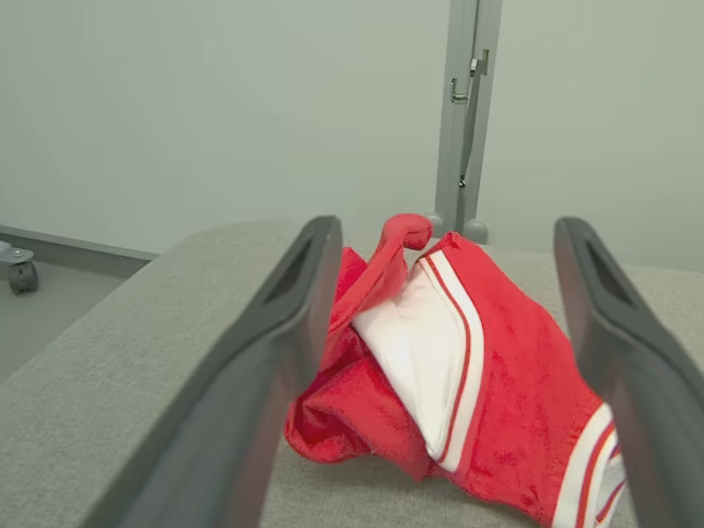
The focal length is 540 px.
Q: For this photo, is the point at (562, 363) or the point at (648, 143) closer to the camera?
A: The point at (562, 363), it seems.
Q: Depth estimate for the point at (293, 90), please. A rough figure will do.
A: Estimated at 29 inches.
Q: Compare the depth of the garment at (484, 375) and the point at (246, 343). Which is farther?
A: Probably the garment at (484, 375).
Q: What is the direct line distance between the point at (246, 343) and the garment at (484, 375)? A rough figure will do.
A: Around 8 inches.
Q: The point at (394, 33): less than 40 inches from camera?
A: Yes.
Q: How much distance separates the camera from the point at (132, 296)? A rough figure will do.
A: Estimated at 17 inches.
